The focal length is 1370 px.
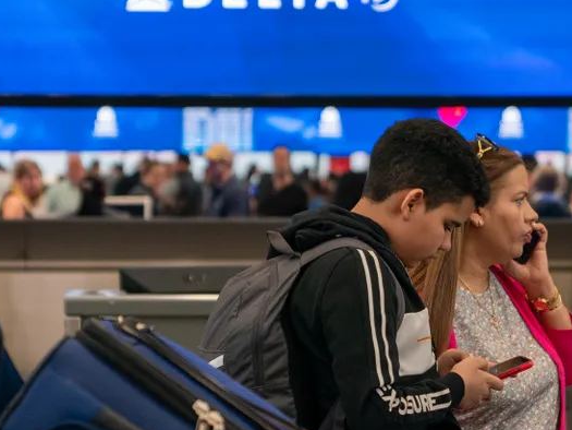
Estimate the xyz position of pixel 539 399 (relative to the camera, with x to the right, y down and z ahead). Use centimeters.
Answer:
(63, 46, 340)

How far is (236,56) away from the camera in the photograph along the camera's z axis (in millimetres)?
6787

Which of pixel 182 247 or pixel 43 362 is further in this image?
pixel 182 247

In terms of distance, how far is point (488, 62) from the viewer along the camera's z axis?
6.86 metres

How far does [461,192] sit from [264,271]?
464mm

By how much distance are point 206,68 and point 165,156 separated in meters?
10.3

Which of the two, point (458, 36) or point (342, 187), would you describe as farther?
point (458, 36)

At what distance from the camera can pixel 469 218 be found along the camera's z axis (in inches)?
131

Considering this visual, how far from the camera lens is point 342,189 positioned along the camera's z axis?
4566mm

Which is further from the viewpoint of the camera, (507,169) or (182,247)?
(182,247)

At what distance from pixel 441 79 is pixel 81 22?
180cm

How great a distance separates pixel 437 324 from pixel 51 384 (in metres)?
1.49

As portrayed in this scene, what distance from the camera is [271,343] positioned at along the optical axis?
9.07ft

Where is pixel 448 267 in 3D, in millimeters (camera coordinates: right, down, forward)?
(400, 130, 3391)

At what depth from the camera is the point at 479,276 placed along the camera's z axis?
3.58 meters

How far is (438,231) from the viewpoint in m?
2.98

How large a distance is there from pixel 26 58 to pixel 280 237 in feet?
13.3

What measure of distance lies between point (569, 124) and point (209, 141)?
1.91 meters

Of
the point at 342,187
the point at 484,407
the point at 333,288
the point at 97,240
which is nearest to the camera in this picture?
the point at 333,288

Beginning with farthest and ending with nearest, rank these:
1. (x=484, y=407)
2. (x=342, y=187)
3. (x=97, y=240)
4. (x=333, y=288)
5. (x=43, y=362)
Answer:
(x=97, y=240) > (x=342, y=187) > (x=484, y=407) > (x=333, y=288) > (x=43, y=362)

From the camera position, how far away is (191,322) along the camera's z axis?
5.74 meters

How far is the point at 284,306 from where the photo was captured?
2785 millimetres

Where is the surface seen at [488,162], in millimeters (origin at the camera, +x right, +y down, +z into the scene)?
(516, -134, 3516)
